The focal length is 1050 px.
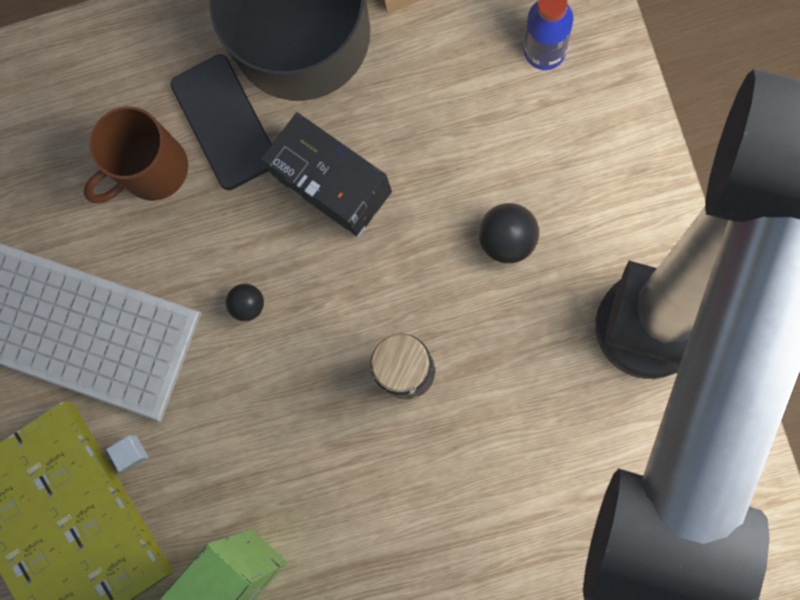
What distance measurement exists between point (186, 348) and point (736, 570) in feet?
2.32

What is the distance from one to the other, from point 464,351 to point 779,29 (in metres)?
1.17

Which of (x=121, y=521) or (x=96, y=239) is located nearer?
(x=121, y=521)

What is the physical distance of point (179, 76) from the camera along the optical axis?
1.23 meters

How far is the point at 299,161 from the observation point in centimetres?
112.8

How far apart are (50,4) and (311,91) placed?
112.8cm

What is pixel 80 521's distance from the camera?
3.739 feet

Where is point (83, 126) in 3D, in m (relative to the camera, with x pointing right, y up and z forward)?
(-0.373, 0.205, 1.237)

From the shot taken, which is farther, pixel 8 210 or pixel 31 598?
pixel 8 210

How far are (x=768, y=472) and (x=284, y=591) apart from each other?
537 millimetres

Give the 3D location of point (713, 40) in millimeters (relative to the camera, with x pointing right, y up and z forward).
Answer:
(590, 488, 1973)

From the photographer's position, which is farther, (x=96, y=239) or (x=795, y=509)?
(x=96, y=239)

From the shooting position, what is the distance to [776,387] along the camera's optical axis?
24.60 inches

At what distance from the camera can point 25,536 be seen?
1142mm

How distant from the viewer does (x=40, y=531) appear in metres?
1.14

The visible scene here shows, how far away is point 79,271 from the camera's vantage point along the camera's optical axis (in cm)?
119.8

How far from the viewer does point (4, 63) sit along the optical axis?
1256 mm
